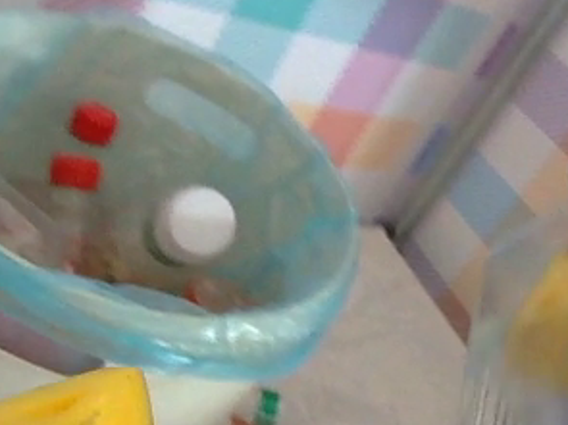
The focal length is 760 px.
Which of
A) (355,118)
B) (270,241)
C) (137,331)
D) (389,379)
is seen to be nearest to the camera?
(137,331)

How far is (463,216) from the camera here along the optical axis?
1.068 m

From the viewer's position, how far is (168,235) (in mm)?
414

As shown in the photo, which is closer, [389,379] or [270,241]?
[270,241]

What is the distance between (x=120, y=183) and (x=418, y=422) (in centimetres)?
43.9

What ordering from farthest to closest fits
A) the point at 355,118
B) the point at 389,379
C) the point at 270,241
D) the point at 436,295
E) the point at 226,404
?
1. the point at 436,295
2. the point at 355,118
3. the point at 389,379
4. the point at 270,241
5. the point at 226,404

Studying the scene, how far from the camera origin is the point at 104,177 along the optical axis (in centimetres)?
56.1

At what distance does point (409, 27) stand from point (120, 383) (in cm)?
83.1

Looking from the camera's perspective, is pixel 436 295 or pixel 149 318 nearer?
pixel 149 318

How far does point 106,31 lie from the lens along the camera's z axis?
1.694 feet

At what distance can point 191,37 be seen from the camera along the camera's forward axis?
2.458ft

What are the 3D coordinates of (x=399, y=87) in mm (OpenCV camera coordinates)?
(146, -158, 940)

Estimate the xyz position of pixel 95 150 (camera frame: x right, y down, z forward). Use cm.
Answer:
(-13.0, -4.4, 54.5)

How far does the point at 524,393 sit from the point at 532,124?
0.883 m

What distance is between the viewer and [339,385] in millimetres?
810

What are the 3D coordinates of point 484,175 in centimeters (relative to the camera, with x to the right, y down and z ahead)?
(28.1, -5.1, 104.1)

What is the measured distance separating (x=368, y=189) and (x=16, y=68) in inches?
25.41

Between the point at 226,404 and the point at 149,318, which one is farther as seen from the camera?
the point at 226,404

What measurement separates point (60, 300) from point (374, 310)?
64.9cm

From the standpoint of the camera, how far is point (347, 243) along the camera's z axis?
45.0 cm

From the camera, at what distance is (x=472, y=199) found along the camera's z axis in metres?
1.056

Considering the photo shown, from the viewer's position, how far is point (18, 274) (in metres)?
0.324

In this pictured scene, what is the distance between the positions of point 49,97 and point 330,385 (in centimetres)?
43.1
